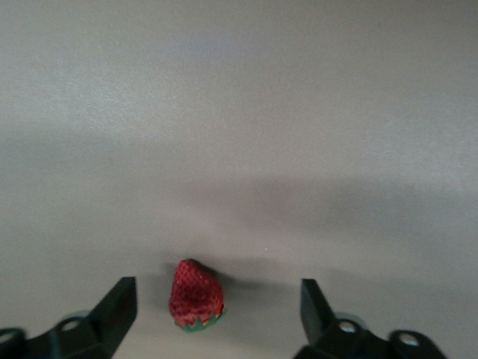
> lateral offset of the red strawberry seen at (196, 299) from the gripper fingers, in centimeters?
1.3 to the left
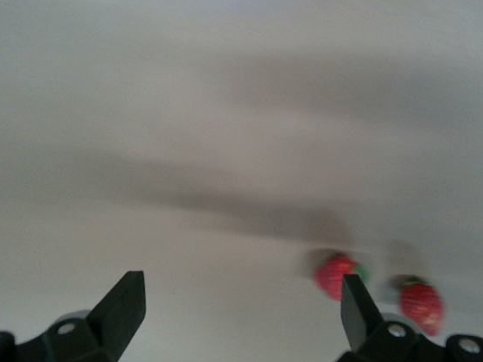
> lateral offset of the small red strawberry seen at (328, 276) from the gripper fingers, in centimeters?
5.6 to the right
